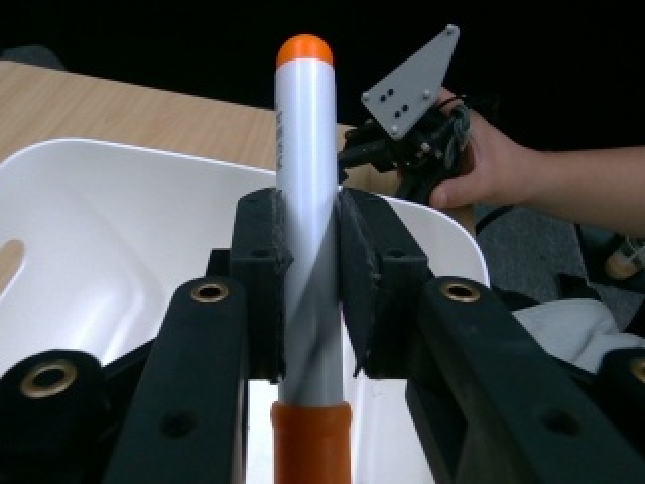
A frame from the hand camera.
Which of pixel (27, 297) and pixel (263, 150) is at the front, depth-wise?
pixel (27, 297)
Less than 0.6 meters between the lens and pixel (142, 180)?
yes
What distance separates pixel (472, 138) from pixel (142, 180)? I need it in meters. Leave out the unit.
0.264
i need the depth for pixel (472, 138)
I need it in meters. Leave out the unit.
0.372
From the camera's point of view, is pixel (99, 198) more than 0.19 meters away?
yes
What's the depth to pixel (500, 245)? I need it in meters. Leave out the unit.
1.295
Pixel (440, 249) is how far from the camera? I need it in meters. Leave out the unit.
0.240
